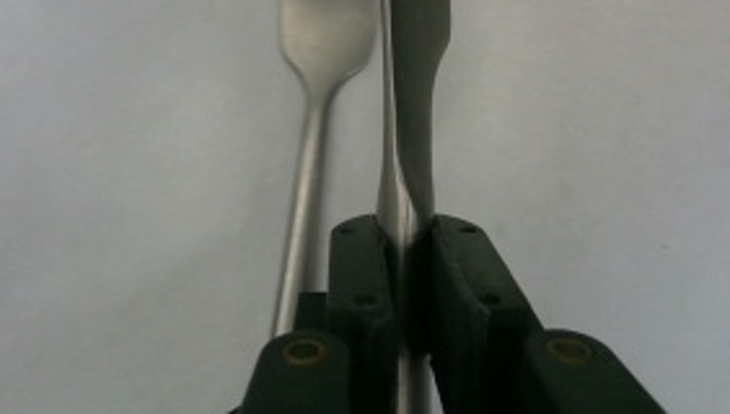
**How far into the scene is the surface at x=594, y=151, counting from the camera, in centimeters?**
14.3 cm

**So how far is the surface at x=53, y=185 from the silver fork at x=322, y=29, in centimeters?**
7.2 cm

**Range to the silver fork at x=322, y=29, in centimeters?**
13.7 cm

